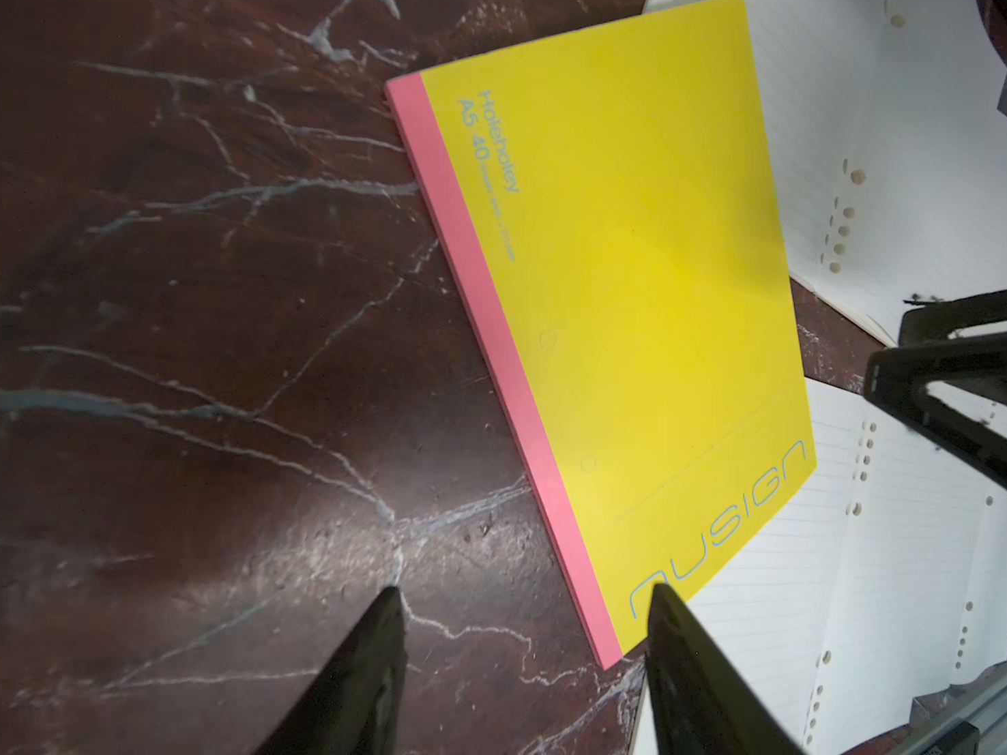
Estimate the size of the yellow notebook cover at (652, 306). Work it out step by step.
Real size ≈ 21.4 cm
Edge pixels: (562, 34), (734, 552)
Apparent size = √((734 - 562)² + (552 - 34)²) = 546 px
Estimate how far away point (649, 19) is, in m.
0.17
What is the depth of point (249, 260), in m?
0.12
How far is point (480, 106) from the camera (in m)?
0.14
